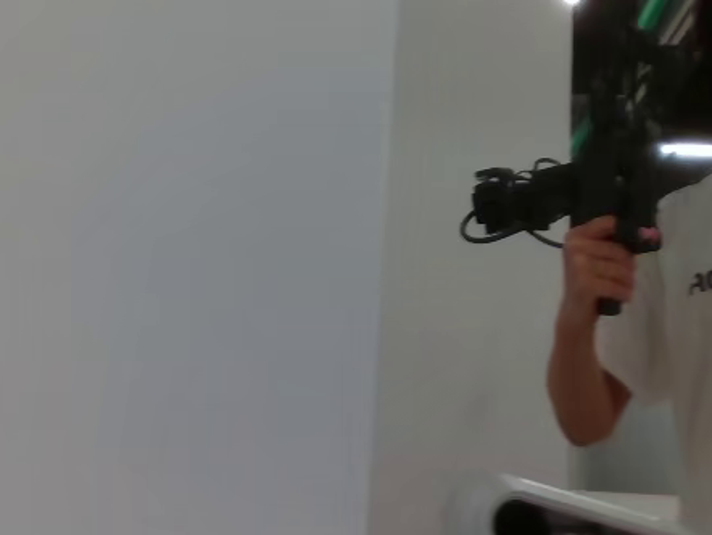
[request] For the log: distance between the spot at x=429, y=65 and the spot at x=224, y=500, in centimeters? Number only.
[reply] 143.3
[request] Say the depth of the spot at x=203, y=200. (Unit: centimeters) Number only.
[reply] 87.0
[request] What is the distance between the camera and the spot at x=508, y=84, in centimeters? Number only.
[reply] 207.0
[request] How far does the camera sit from the spot at x=561, y=62, in centimeters? Number only.
[reply] 211.0
[request] Can you tell how far the spot at x=429, y=65 is from the camera, in centimeters? Number only.
[reply] 207.2
